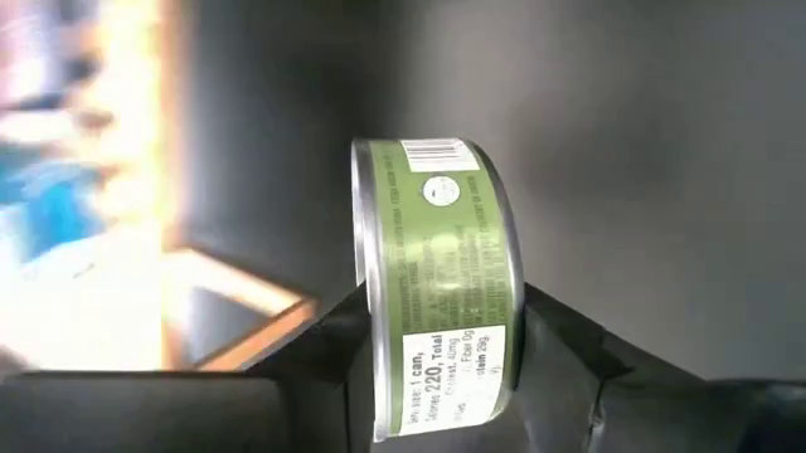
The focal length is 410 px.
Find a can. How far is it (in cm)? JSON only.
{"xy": [437, 256], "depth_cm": 8.7}
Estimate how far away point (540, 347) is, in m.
0.087
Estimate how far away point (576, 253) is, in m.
0.286
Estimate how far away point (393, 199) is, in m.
0.093
